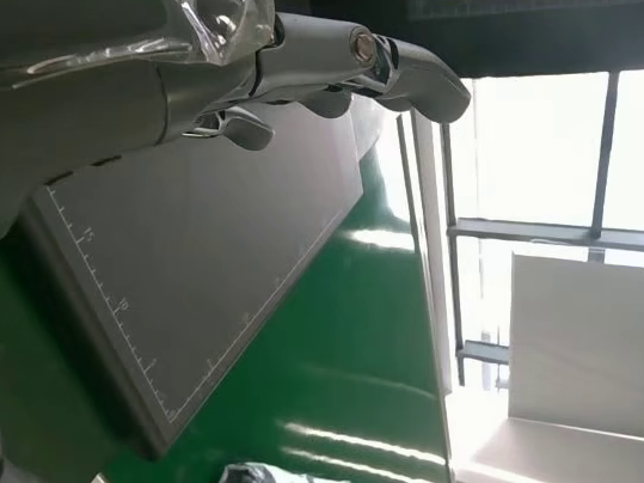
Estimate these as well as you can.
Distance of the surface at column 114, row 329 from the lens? 12.6 inches.
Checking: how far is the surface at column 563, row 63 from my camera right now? 15.8 inches.
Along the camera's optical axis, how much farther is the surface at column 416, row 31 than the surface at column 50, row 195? 6.5 inches.
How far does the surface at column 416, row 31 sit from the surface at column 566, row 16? 4.7 inches.
